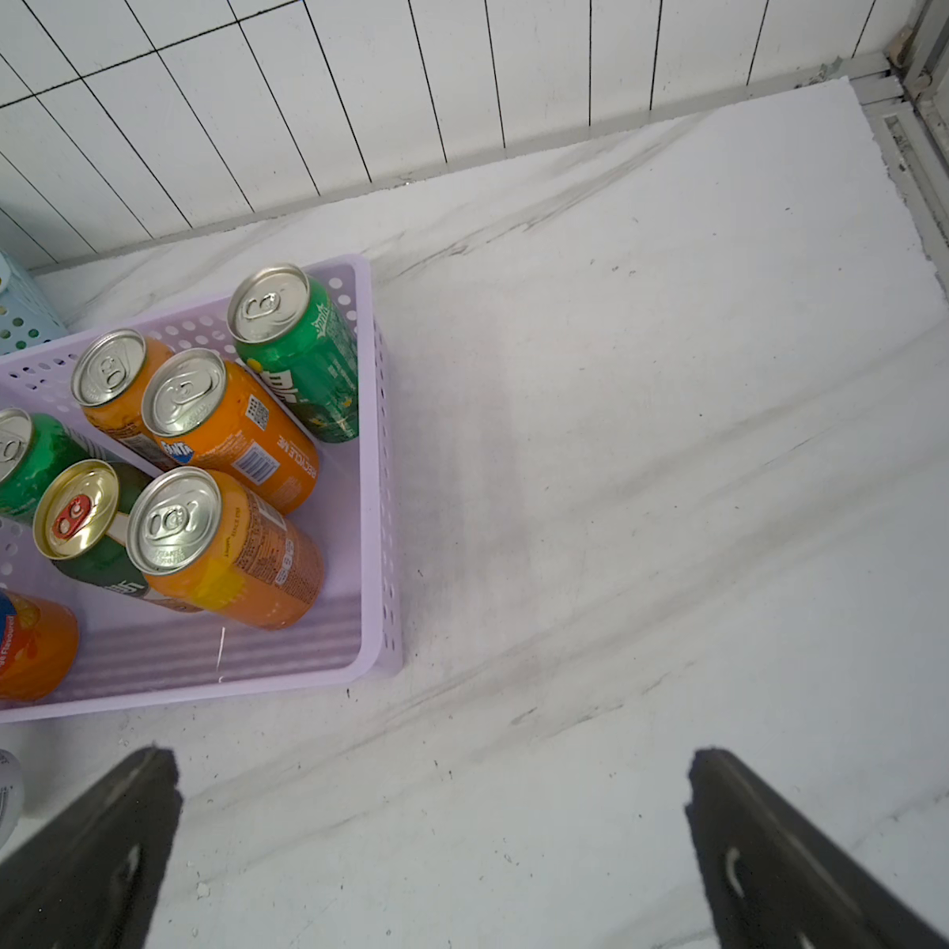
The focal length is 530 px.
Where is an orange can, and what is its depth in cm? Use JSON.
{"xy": [212, 413], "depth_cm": 29.3}
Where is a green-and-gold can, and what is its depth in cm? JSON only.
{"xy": [296, 344], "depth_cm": 30.9}
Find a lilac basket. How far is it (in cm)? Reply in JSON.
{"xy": [154, 657], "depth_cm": 37.4}
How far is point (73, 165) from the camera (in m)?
0.538
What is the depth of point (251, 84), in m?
0.470
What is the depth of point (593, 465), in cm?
34.5
